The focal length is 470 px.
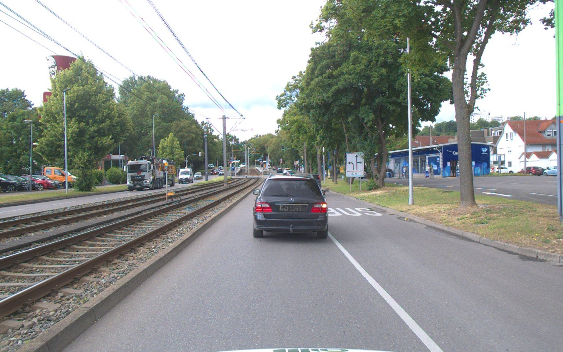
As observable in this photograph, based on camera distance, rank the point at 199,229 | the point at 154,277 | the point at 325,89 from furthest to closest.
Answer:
the point at 325,89
the point at 199,229
the point at 154,277

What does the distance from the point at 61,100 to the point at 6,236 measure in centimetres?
3371

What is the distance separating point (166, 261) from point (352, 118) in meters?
23.2

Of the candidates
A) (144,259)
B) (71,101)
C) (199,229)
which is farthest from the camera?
(71,101)

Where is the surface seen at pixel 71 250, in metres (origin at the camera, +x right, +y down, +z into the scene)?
(-4.26, 1.47, 9.42)

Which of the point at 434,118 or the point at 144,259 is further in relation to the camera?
the point at 434,118

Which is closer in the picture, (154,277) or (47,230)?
(154,277)

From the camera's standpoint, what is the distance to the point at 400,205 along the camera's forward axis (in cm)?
1978

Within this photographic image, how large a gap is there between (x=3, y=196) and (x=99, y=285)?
3369 centimetres

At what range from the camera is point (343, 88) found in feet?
94.8

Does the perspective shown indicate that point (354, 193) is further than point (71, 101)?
No

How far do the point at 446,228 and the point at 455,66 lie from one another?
540 cm

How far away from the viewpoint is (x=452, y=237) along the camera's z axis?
11.5m

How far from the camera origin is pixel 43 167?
53715 millimetres

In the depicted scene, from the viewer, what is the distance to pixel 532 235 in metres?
9.76

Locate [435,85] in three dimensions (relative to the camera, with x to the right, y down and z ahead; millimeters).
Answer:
(9081, -5059, 28792)

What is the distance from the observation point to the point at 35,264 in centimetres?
799

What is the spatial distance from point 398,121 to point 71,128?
2750 centimetres

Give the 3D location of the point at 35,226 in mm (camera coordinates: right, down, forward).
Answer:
(-7789, 1584, 14685)

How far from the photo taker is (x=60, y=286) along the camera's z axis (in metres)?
6.04

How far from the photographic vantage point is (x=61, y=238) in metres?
11.0

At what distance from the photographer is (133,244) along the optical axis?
30.2ft

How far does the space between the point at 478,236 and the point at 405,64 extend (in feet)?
23.2
